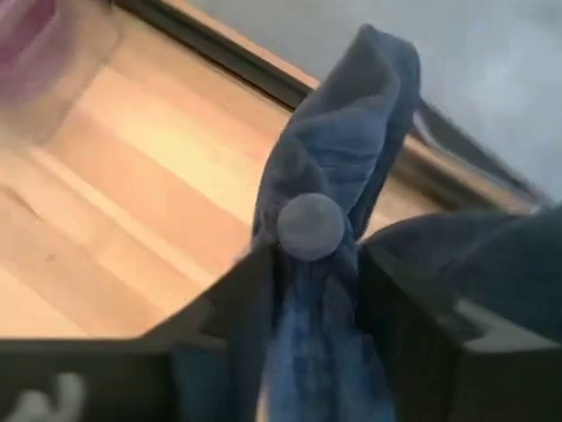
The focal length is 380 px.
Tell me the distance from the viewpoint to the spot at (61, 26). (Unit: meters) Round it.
It's roughly 0.36 m from the lens.

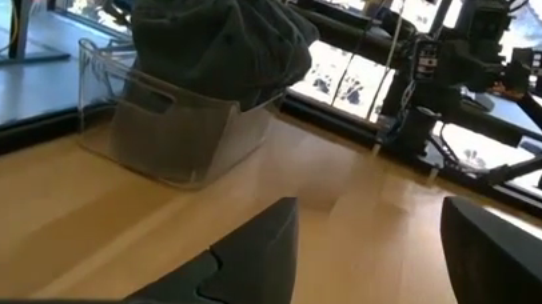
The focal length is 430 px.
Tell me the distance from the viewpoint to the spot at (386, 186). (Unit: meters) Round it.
It's roughly 0.62 m from the lens.

